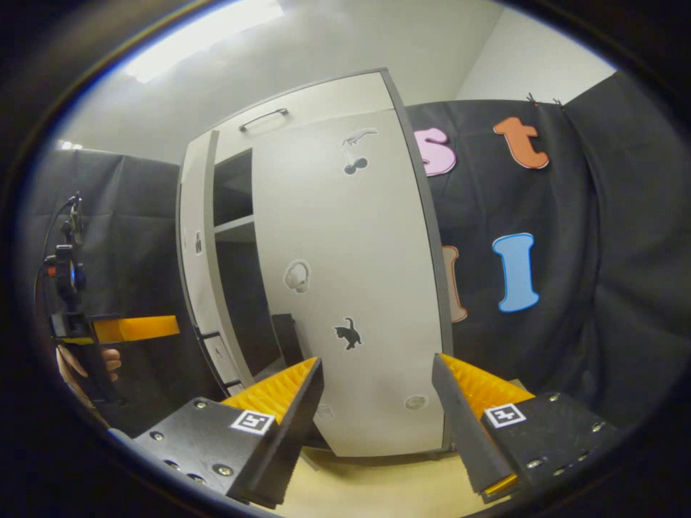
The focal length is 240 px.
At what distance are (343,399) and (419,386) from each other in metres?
0.144

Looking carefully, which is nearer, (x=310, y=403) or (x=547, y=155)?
(x=310, y=403)

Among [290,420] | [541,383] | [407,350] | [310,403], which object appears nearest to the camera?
[290,420]

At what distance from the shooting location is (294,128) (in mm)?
366

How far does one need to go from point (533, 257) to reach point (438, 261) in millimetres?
519

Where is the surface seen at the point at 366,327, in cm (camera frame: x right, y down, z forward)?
(3.0, 11.9, 33.5)

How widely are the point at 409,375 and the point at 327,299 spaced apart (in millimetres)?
194

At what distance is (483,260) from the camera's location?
24.87 inches

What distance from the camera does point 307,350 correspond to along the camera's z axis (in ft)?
1.197

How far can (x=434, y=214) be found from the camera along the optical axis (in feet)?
0.996

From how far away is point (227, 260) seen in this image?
58.7 centimetres

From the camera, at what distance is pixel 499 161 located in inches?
23.69

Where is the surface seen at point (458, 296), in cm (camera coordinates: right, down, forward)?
(36.1, 13.5, 66.6)

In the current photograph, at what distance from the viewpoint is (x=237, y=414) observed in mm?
67

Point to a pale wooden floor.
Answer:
(378, 490)

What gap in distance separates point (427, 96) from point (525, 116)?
1.651ft

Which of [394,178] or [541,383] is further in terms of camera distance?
[541,383]

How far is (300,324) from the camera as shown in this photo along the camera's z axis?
0.366 m
